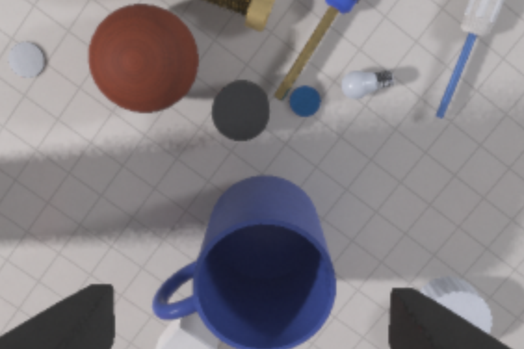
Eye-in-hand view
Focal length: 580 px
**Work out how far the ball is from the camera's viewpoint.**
32.5 centimetres

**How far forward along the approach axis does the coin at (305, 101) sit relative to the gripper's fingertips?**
24.7 centimetres

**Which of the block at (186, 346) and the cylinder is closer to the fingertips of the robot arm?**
the cylinder

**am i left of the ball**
no

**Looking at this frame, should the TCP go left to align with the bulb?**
no

